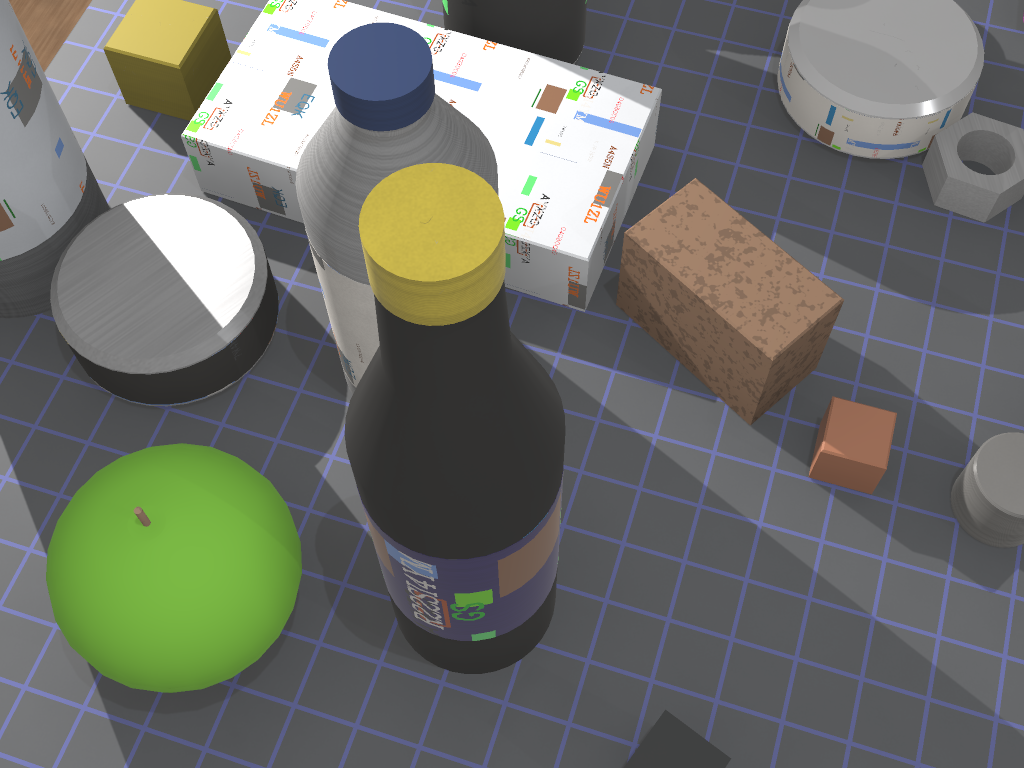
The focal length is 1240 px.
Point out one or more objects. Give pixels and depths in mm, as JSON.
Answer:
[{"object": "bottle", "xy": [455, 428], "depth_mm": 299}, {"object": "block", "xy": [168, 55], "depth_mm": 537}]

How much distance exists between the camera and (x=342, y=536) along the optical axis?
469mm

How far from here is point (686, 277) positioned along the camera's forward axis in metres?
0.460

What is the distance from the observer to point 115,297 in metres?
0.480

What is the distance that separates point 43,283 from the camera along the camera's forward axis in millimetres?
504

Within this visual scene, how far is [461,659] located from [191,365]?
15.2 cm

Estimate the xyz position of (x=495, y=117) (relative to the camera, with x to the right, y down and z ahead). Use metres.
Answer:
(-0.007, -0.111, 0.517)

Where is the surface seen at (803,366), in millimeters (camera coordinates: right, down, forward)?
(114, -7, 483)

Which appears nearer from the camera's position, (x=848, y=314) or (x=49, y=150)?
(x=49, y=150)

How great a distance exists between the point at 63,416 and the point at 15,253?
6.7cm

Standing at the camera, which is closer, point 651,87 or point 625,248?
point 625,248

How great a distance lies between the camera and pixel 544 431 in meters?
0.321

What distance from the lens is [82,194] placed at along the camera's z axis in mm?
498

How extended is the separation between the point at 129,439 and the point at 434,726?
0.550ft

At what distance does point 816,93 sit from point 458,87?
0.154m

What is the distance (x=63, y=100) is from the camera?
57.5cm

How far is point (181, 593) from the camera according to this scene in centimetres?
38.4
